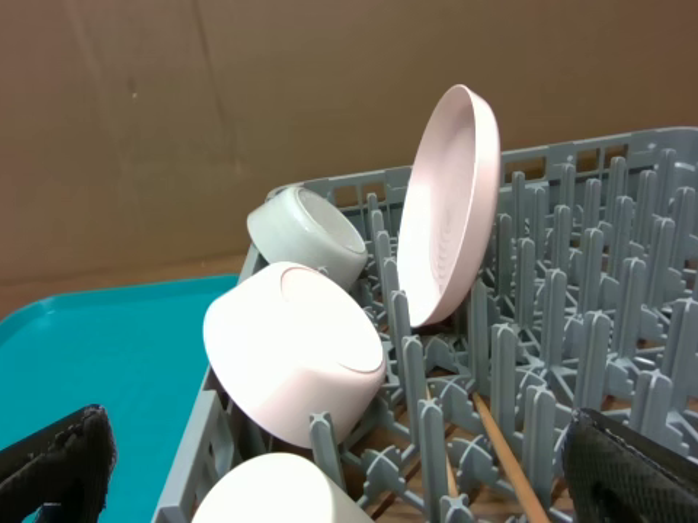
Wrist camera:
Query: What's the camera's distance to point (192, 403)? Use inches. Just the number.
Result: 14.9
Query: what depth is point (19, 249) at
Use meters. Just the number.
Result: 0.653
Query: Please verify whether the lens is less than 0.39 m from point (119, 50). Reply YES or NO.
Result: NO
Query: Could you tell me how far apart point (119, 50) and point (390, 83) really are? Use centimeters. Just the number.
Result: 31.3
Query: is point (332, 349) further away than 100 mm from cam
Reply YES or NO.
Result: YES
